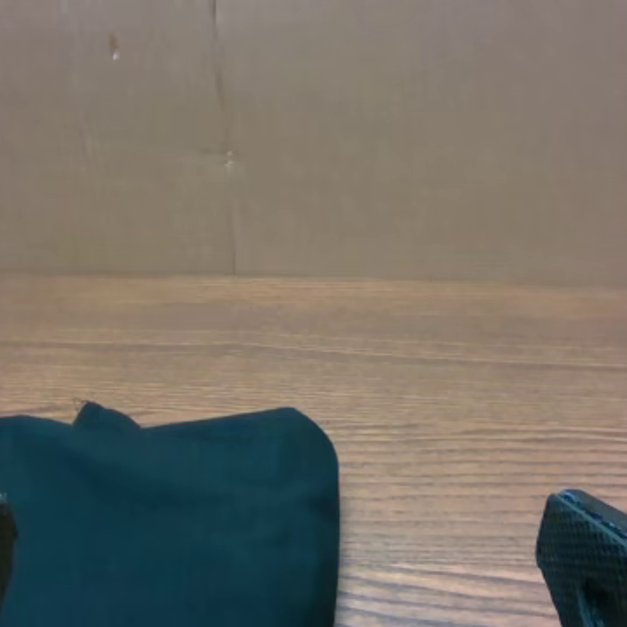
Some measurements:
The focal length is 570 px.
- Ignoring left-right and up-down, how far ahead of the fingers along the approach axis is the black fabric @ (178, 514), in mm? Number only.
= 124
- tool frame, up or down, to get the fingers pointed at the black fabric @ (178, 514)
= down
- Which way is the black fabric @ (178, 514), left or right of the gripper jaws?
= left
